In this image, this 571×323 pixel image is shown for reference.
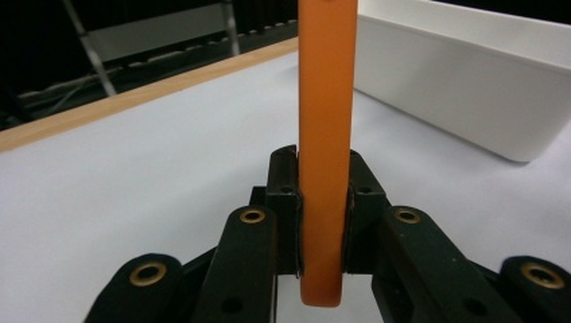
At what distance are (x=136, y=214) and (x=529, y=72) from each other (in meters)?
0.33

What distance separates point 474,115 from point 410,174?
85mm

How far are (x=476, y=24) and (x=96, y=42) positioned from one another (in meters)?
1.59

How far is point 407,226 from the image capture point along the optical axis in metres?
0.07

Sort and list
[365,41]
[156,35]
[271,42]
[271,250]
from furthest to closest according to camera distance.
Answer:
1. [271,42]
2. [156,35]
3. [365,41]
4. [271,250]

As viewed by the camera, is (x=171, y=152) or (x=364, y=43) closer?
(x=171, y=152)

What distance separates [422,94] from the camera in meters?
0.30

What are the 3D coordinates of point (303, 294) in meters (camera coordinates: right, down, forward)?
(0.006, 0.041, 0.091)

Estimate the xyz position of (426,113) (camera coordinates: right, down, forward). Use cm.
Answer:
(15.1, -5.2, 31.2)

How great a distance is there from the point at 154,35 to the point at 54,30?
1.757 feet

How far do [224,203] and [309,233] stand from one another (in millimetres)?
175

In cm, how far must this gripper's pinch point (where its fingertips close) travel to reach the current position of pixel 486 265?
16.6

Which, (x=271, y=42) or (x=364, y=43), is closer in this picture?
(x=364, y=43)

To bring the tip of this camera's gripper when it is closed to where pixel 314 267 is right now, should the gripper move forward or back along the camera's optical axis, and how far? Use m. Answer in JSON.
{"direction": "back", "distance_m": 0.027}

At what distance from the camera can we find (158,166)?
0.941ft

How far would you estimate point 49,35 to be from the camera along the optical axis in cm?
153.0

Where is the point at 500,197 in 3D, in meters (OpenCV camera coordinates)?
(0.179, 0.029, 0.242)

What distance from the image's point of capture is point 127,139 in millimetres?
323

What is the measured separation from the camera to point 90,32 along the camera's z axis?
134.7 centimetres

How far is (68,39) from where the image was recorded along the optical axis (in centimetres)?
159.3

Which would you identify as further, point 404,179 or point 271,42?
point 271,42

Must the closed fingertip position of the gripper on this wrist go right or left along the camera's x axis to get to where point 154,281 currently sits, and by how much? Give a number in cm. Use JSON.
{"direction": "left", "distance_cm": 3.5}

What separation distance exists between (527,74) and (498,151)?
7.6cm

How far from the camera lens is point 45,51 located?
1.57 meters

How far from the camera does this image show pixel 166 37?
60.81 inches

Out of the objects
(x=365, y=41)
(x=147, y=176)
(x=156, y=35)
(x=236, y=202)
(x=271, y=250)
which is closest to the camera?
(x=271, y=250)

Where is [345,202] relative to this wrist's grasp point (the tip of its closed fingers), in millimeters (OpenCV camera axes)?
(7, 4, -33)
